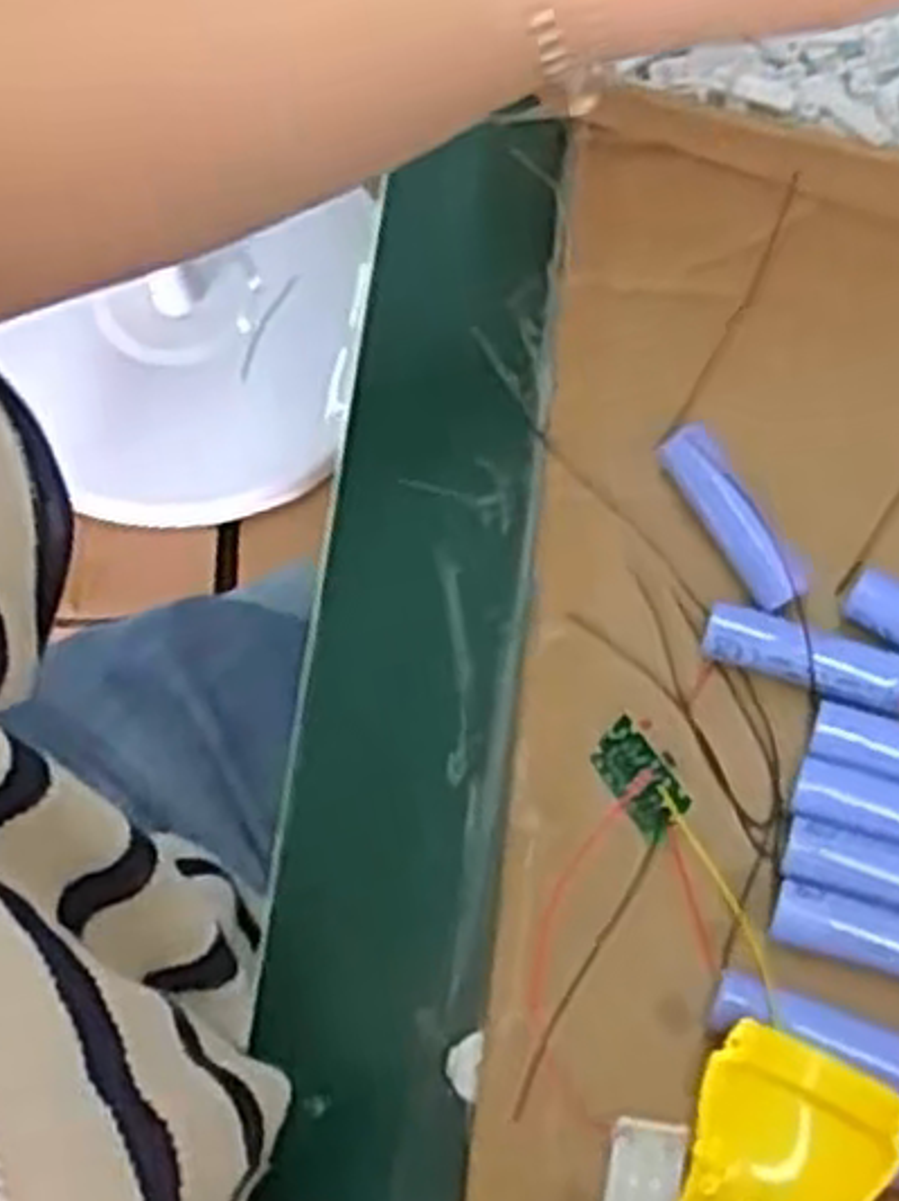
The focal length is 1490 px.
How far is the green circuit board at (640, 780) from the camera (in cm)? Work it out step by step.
Opposite edges: (602, 732), (679, 827)
Real size ≈ 3.7 cm
Size in the image = sqrt((679 - 602)^2 + (827 - 732)^2) = 122 px
Distance = focal length * real size / size in the image = 1490 * 3.7 / 122 = 45.2 cm
